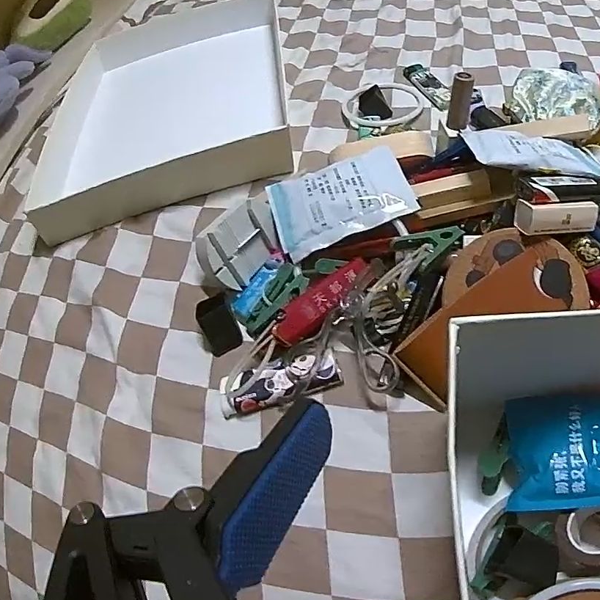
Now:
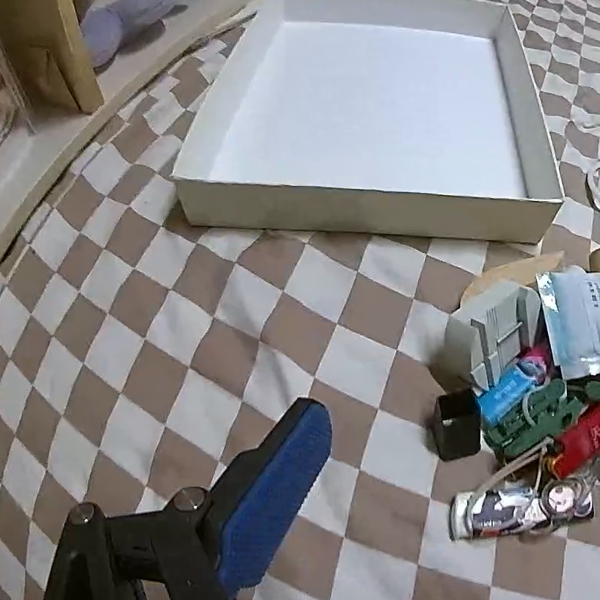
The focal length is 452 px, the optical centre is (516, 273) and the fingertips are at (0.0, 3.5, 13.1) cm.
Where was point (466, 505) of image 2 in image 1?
[226, 385]
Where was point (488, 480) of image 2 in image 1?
[241, 360]
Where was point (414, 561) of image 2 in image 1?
[200, 442]
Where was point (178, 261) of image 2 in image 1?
[43, 274]
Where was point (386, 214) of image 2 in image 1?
[164, 184]
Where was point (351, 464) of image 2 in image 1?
[150, 374]
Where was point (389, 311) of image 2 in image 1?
[175, 256]
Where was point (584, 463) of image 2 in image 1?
[317, 328]
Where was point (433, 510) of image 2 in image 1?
[210, 397]
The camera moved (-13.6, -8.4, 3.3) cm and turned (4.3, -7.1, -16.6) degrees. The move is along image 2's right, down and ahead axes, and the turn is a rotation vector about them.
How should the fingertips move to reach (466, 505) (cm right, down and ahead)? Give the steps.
Match in image 1: (226, 385)
Lens distortion: too large to triangulate
Depth by eye ≈ 21.4 cm
Right of the camera ≈ -2.6 cm
Down from the camera ≈ 12.2 cm
From the fingertips = (right, down, depth) − fingertips = (-2.6, 12.2, 21.4) − (0.0, 3.5, 13.1) = (-2.6, 8.7, 8.3) cm
Between the fingers? no
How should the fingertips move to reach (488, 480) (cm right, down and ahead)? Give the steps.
Match in image 1: (241, 360)
Lens distortion: too large to triangulate
Depth by eye ≈ 22.3 cm
Right of the camera ≈ -1.5 cm
Down from the camera ≈ 11.0 cm
From the fingertips = (right, down, depth) − fingertips = (-1.5, 11.0, 22.3) − (0.0, 3.5, 13.1) = (-1.5, 7.5, 9.2) cm
Between the fingers? no
